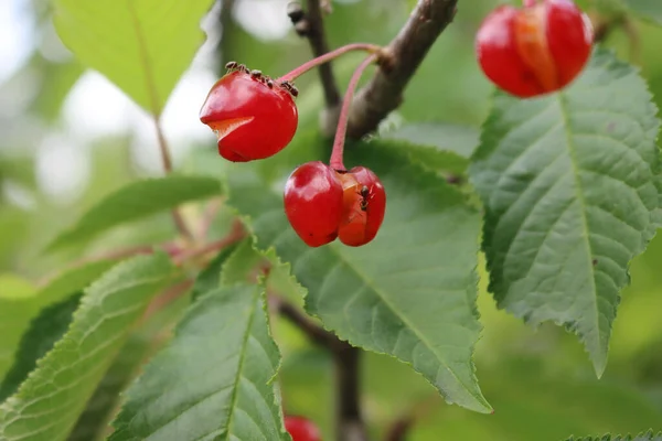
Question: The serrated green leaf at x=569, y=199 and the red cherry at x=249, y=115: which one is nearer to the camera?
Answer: the red cherry

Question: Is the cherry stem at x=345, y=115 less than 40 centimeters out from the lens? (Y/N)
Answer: Y

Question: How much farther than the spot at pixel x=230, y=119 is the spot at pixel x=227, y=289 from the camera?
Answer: 4.1 centimeters

